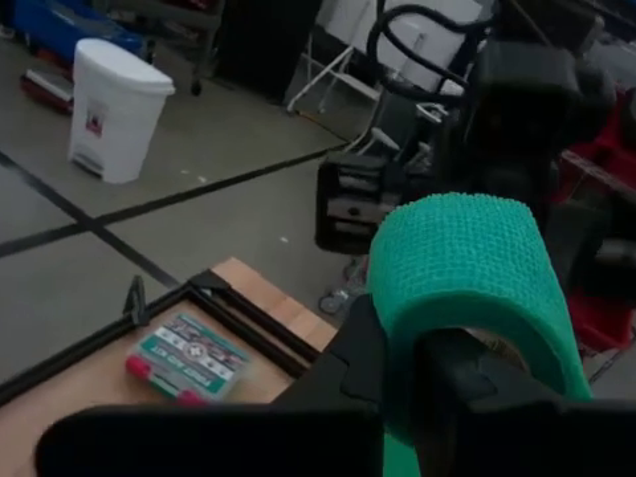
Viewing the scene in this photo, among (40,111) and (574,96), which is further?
(40,111)

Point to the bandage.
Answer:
(396, 437)

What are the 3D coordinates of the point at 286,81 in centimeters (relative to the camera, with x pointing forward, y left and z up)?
(475.8, 33.3, 172.3)

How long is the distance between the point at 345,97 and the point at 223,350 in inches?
185.32

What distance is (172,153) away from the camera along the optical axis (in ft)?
9.711

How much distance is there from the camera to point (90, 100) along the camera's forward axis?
2.167 meters

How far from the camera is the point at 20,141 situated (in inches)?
91.85

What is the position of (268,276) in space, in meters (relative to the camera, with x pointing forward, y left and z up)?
(2.285, 0.257, -0.199)

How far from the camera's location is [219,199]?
2.723m

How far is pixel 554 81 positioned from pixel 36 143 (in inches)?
107.73

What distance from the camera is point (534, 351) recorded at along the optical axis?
0.081m

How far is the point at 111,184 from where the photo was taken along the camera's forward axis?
7.746ft

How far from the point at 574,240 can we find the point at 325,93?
5.100m

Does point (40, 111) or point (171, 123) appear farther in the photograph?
point (171, 123)

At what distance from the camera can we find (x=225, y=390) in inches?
24.24

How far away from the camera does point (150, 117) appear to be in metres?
2.253

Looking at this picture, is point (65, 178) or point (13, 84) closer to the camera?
point (65, 178)

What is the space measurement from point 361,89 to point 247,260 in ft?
10.295

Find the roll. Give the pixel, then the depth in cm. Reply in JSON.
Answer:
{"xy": [461, 252], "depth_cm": 9.0}
